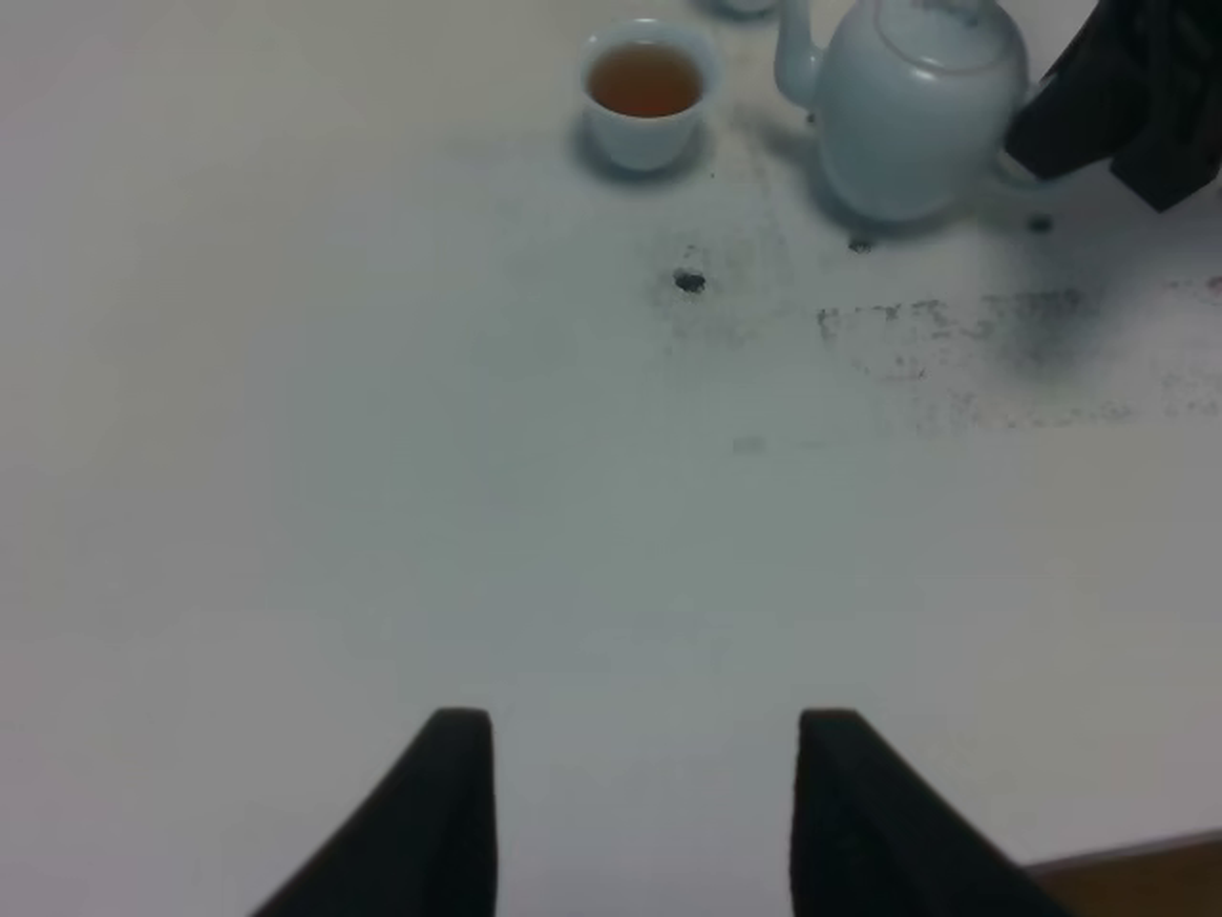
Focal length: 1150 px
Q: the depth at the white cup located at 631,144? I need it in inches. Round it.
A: 17 in
